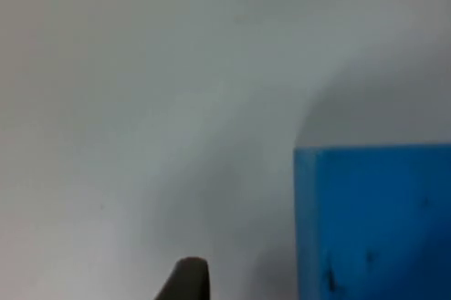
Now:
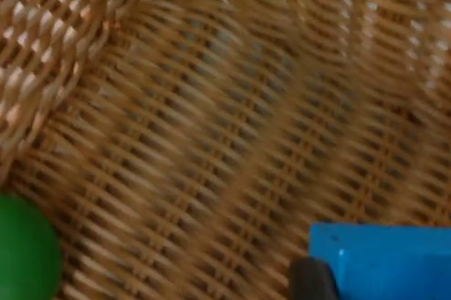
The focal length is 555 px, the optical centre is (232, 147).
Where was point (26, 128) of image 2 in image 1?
out of view
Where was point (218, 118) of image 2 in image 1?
out of view
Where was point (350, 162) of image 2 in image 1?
out of view
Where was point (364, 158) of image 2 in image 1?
out of view
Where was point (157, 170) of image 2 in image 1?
out of view
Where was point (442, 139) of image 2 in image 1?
out of view
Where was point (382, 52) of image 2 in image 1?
out of view
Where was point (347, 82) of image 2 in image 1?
out of view
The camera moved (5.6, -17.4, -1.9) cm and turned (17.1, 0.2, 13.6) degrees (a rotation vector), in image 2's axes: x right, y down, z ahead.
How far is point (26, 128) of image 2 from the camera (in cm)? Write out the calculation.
In image 1: out of view, so can't triangulate
Depth by eye ≈ 20.3 cm
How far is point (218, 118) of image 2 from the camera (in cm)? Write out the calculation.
In image 1: out of view, so can't triangulate
Depth by eye ≈ 20.7 cm
